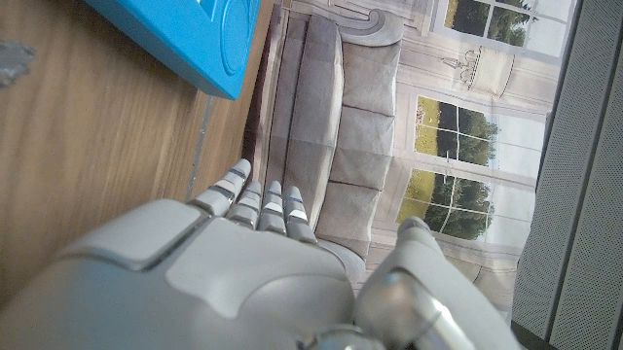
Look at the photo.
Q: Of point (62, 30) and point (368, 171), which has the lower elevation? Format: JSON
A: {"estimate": "point (62, 30)"}
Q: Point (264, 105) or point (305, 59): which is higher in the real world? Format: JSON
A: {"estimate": "point (305, 59)"}
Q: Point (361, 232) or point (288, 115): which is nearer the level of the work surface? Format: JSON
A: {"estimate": "point (288, 115)"}
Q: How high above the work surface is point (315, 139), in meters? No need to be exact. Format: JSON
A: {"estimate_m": 0.18}
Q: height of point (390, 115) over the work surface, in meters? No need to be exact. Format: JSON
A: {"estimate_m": 0.37}
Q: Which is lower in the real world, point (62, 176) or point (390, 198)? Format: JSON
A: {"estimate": "point (62, 176)"}
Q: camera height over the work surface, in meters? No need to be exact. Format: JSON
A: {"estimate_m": 0.12}
